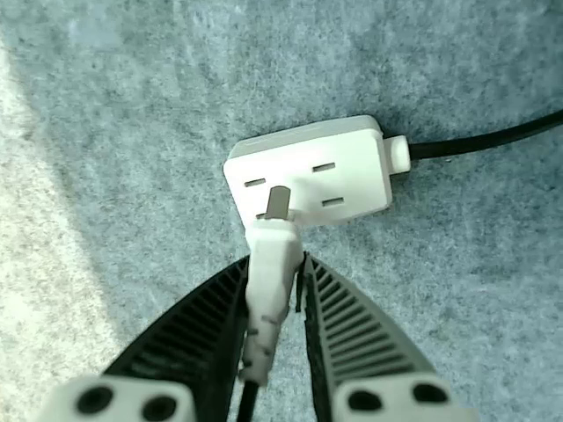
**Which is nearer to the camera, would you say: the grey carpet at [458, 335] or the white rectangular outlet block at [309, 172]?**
The white rectangular outlet block.

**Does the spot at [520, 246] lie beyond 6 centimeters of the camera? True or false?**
True.

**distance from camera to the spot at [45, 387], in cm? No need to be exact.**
21 centimeters.

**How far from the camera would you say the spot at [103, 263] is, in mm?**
176 millimeters.

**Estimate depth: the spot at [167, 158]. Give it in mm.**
153 millimeters.

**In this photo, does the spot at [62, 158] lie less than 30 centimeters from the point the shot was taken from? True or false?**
True.

